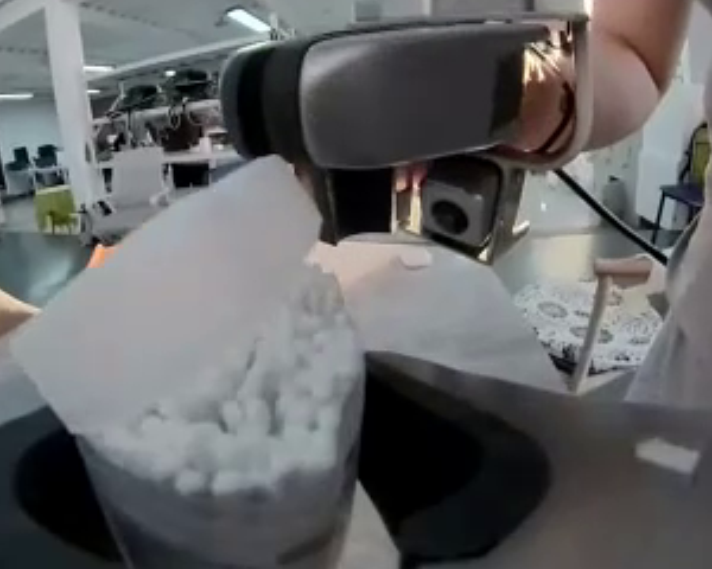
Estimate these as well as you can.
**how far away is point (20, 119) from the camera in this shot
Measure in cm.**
392.9 cm.

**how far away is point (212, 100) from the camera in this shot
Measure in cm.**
224.6 cm.

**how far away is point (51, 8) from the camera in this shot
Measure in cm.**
174.5 cm.

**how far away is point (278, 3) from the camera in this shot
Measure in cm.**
369.2 cm.

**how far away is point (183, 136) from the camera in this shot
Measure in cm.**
264.2 cm.

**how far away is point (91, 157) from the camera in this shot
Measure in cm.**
251.7 cm.

